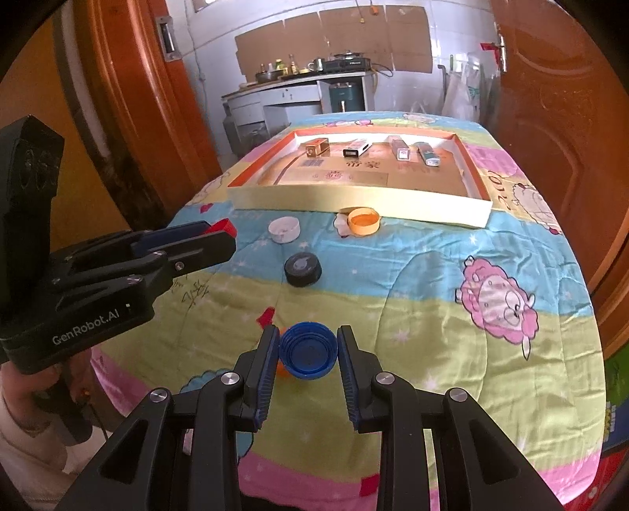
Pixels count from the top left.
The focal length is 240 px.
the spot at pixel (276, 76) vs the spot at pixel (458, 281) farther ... the spot at pixel (276, 76)
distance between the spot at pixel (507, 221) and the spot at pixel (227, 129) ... 2.55 m
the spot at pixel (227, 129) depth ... 2.07 m
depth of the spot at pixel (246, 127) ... 1.85 m
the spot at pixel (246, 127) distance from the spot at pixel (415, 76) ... 1.54 m
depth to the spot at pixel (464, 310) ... 0.15 m
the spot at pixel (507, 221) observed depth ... 0.20 m
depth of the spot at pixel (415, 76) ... 1.38 m
